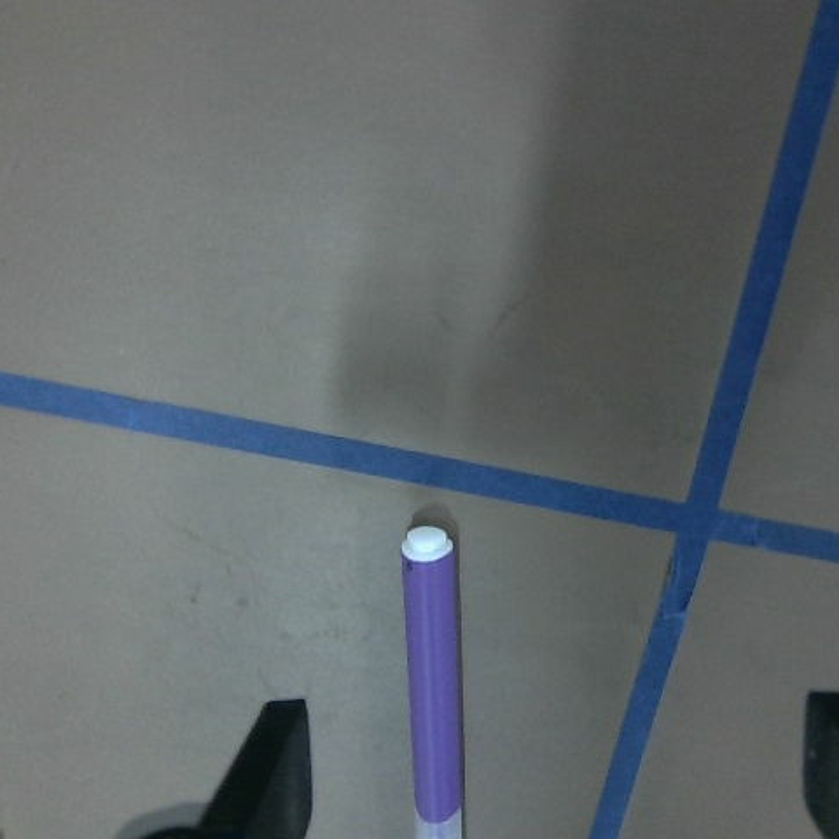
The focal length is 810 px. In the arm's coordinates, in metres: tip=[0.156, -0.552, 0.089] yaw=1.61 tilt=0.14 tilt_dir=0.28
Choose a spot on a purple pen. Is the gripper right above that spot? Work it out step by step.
Purple pen: at (427, 549)
Spot straight below the gripper: (521, 537)
Offset right in the picture ≈ -0.028 m
Offset up in the picture ≈ 0.001 m
Picture right, in the arm's axes = (cos(yaw), sin(yaw)) = (cos(1.61), sin(1.61)) = (-0.039, 0.999)
Picture up, in the arm's axes = (-sin(yaw), cos(yaw)) = (-0.999, -0.039)
Move = offset right × picture right + offset up × picture up = -0.028 × (-0.039, 0.999) + 0.001 × (-0.999, -0.039) = (0.000, -0.028) m
Goal = tip + move = (0.156, -0.552) + (0.000, -0.028) = (0.156, -0.580) m
Distance to move = √(0.000² + (-0.028)²) = 0.028 m
Lined up (within 0.02 m)? 0.028 ≥ 0.02, so no
